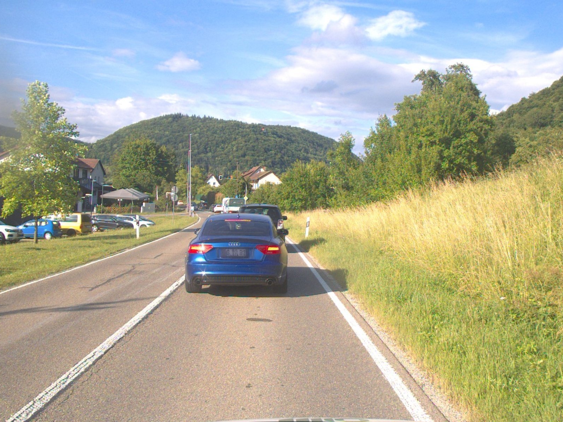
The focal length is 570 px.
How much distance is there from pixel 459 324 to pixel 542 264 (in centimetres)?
275

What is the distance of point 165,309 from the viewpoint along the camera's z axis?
8.51 meters

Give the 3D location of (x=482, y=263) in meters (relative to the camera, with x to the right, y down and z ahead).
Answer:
(3.55, 0.88, 9.96)

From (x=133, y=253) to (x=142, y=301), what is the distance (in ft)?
31.8

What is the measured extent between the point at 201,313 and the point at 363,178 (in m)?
26.4

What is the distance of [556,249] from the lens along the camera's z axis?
8.84m

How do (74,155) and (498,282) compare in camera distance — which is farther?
(74,155)

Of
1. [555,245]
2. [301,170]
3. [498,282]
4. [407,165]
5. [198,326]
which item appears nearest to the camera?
[198,326]

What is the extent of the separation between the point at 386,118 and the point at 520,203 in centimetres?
2934

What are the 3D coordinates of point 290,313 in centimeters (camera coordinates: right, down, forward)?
(13, 143, 834)

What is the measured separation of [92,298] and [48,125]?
23297mm

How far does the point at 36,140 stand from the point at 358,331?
25132 mm

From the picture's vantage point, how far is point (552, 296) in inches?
283

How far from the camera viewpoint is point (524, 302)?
785 cm

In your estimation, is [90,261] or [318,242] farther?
[318,242]

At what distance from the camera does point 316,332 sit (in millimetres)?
7045

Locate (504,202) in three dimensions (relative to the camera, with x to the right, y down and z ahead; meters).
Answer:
(5.92, -0.23, 14.96)

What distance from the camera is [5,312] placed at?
8183mm

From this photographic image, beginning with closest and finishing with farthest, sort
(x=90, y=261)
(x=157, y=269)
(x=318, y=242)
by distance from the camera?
(x=157, y=269) → (x=90, y=261) → (x=318, y=242)

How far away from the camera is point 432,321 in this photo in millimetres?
6779

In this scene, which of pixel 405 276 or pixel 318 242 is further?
pixel 318 242

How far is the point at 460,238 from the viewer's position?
11.3 metres

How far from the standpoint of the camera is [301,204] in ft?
217
